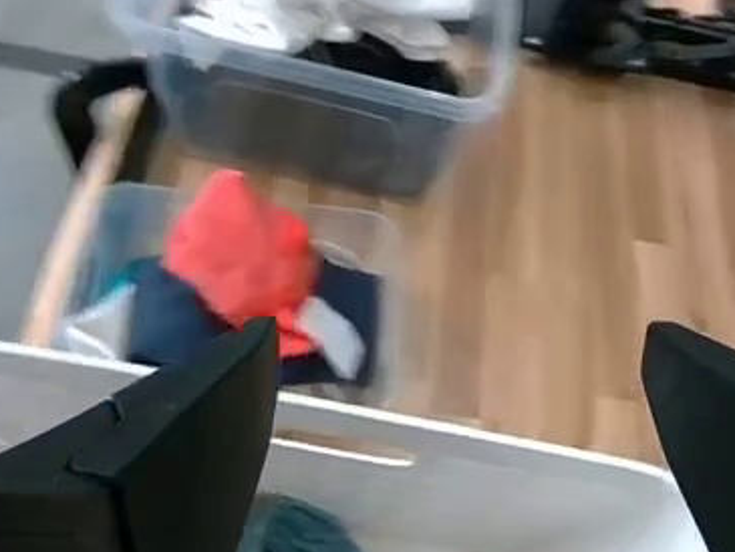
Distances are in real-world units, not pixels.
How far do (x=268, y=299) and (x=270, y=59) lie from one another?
0.479 feet

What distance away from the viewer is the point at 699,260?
55.4cm

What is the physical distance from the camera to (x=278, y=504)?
0.345 metres

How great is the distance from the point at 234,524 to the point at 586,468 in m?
0.192

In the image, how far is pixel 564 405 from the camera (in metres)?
0.483

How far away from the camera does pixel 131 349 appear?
15.18 inches

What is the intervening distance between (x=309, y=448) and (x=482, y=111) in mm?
235

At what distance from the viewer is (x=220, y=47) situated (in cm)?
39.6

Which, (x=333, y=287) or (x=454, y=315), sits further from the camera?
(x=454, y=315)

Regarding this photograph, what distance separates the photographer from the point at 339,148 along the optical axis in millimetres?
480

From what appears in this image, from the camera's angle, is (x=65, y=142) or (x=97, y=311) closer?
(x=97, y=311)

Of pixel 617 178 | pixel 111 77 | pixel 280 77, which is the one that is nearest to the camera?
pixel 280 77

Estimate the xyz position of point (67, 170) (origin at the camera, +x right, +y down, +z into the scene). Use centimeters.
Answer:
(-65.6, -23.3, 146.0)

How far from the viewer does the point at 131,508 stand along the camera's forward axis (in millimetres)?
63

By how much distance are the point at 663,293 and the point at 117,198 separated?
0.429m

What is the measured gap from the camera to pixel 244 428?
9.0 cm

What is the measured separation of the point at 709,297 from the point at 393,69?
1.082ft

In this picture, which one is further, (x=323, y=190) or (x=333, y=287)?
(x=323, y=190)

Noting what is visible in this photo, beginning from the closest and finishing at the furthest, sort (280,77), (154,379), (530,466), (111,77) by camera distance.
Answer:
(154,379) → (530,466) → (280,77) → (111,77)

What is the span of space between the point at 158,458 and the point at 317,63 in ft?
1.188

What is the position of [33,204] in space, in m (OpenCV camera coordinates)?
(-0.704, -0.152, 1.414)

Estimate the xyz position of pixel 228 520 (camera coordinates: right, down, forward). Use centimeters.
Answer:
(-1.8, 3.1, 8.6)

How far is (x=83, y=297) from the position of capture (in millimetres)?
415
